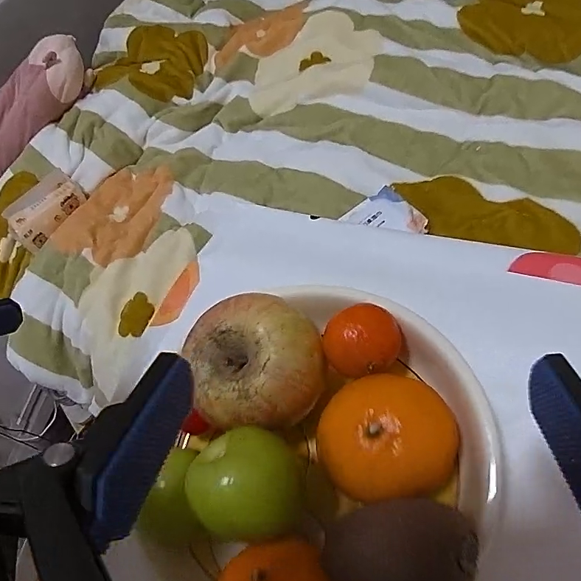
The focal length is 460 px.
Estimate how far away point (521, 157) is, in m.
0.537
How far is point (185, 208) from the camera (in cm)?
68.3
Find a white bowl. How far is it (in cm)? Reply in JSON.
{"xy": [485, 418], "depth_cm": 17.8}
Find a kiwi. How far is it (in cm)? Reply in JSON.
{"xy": [400, 554], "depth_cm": 13.0}
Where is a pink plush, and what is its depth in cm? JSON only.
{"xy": [24, 101], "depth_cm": 74.7}
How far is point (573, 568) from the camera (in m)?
0.149
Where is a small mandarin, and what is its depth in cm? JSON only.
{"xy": [361, 338], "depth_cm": 20.2}
